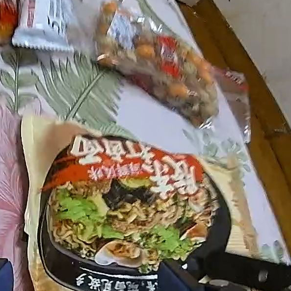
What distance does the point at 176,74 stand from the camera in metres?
0.326

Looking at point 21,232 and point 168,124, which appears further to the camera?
point 168,124

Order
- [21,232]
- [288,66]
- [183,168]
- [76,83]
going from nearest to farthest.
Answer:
1. [21,232]
2. [183,168]
3. [76,83]
4. [288,66]

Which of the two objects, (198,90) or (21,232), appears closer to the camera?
(21,232)

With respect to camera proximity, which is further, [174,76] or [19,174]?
[174,76]

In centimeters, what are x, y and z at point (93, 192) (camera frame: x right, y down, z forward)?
(-2.8, 2.5, 19.7)

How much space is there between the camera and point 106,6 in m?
0.325

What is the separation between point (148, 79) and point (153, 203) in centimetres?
14.0

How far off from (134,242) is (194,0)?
69.38 inches

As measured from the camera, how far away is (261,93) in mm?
1547

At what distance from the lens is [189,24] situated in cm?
167.2

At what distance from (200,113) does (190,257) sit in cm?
16.9

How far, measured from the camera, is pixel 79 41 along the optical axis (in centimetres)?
29.5

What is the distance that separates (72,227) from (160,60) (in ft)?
0.630

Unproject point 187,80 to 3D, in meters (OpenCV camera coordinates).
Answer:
(0.039, -0.059, 0.333)

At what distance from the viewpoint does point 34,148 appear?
8.42 inches

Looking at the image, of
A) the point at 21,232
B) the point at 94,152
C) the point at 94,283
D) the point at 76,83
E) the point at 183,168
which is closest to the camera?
the point at 94,283

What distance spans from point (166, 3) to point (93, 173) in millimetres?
352

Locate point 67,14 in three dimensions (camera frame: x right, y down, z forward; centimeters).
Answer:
(-6.3, -11.2, 29.2)

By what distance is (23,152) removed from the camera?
209 mm

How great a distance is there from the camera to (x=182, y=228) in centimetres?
20.9

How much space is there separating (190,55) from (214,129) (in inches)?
3.04

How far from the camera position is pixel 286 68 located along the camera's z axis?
1.468 meters
